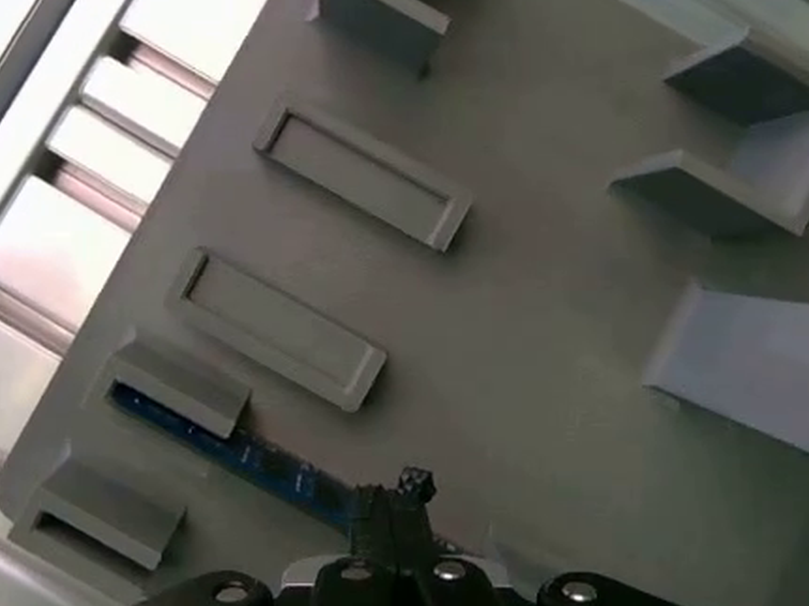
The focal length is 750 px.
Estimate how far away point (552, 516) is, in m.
0.202
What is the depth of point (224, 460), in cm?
17.7
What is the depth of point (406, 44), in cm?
18.7
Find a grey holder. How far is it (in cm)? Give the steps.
Pixel: (798, 121)
Endpoints: (697, 227), (782, 60)
Span in the image = sqrt((782 - 697)^2 + (227 - 60)^2) = 187 px
True span ≈ 4.7 cm
Distance = focal length * true span / span in the image = 750 * 4.7 / 187 = 18.9 cm
